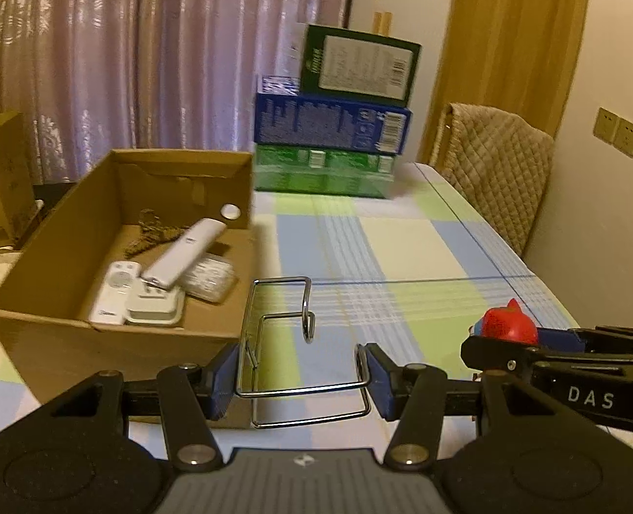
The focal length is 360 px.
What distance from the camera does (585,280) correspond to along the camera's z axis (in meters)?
0.890

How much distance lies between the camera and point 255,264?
0.500 meters

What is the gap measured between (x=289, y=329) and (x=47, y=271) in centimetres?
27.7

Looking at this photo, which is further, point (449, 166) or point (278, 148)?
point (449, 166)

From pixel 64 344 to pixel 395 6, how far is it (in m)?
1.212

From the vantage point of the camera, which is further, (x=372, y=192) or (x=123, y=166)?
(x=372, y=192)

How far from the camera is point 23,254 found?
0.247 m

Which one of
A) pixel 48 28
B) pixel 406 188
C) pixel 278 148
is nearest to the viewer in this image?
pixel 278 148

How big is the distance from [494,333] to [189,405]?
0.170 metres

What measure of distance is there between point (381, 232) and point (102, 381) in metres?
0.567

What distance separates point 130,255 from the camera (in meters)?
0.464

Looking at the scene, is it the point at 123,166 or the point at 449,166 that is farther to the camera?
the point at 449,166

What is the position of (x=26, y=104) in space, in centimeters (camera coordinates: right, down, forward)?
(-135.7, -72.9, 119.7)

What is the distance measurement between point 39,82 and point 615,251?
228.6 centimetres

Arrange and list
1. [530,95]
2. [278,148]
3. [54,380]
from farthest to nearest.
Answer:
[530,95] > [278,148] > [54,380]

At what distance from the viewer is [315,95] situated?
57.9 centimetres

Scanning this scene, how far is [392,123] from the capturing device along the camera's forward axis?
624mm

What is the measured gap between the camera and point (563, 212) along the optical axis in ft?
3.179

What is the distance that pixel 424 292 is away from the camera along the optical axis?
502 millimetres

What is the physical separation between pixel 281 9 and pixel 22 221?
129.9 centimetres

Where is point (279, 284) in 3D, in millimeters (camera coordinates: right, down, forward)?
(-49, 36, 474)

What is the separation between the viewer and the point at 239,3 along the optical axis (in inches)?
48.23

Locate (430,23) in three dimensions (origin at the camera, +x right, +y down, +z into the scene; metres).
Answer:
(0.303, -0.613, 0.782)
